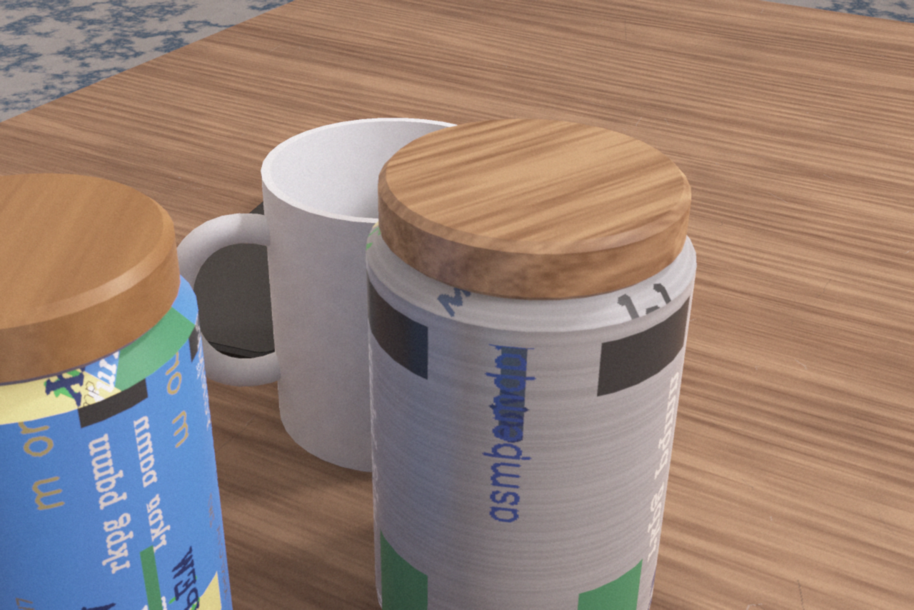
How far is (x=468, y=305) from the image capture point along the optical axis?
0.265 meters

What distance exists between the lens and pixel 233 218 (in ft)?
1.262

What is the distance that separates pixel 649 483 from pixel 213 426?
187 millimetres

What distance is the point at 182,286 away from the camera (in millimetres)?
249

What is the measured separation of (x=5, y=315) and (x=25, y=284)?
1.0 centimetres

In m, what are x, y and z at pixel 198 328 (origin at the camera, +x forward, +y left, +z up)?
(0.245, 0.054, -0.005)

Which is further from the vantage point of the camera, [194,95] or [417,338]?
[194,95]

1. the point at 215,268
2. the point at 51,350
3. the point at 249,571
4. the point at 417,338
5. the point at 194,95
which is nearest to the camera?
the point at 51,350

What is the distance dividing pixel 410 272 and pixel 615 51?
1.867ft

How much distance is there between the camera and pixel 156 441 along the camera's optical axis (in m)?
0.231

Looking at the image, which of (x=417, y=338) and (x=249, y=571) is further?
(x=249, y=571)

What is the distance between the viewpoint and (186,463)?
0.242 m

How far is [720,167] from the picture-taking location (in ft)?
2.089

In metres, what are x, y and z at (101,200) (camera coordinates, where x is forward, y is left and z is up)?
(0.244, 0.074, 0.022)

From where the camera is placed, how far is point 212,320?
476 mm

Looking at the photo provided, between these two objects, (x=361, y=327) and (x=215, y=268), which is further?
(x=215, y=268)

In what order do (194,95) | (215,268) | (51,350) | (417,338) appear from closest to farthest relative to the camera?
(51,350), (417,338), (215,268), (194,95)

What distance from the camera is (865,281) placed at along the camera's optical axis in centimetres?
52.9

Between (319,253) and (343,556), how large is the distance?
0.096 m

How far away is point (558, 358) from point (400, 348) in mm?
40

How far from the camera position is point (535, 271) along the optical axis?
25.7 cm

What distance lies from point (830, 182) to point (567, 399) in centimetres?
40.1

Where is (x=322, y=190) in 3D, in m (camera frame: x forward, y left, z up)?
(0.431, 0.050, 0.042)
